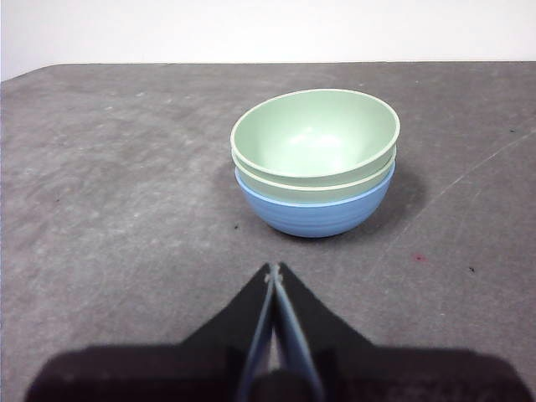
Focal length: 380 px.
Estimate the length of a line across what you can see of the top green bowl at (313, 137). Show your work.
True size ≈ 12.6 cm
Edge pixels: (231, 137), (396, 137)
Size in the image = 396 - 231 = 165 px
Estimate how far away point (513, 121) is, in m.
0.461
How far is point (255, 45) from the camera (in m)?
0.739
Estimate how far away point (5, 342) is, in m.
0.267
